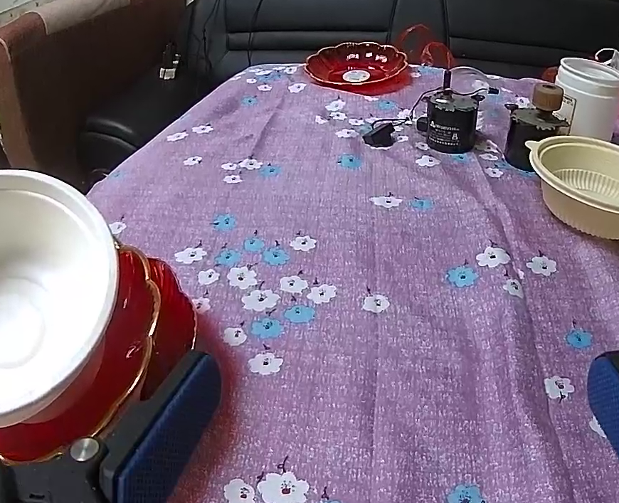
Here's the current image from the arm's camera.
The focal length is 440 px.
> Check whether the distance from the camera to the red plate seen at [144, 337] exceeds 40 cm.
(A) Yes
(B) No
(B)
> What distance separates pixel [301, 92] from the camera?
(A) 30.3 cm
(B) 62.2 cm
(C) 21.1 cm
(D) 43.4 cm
(B)
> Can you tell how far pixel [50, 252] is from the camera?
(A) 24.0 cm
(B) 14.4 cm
(A)
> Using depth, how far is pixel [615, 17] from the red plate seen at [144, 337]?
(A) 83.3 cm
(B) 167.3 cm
(B)
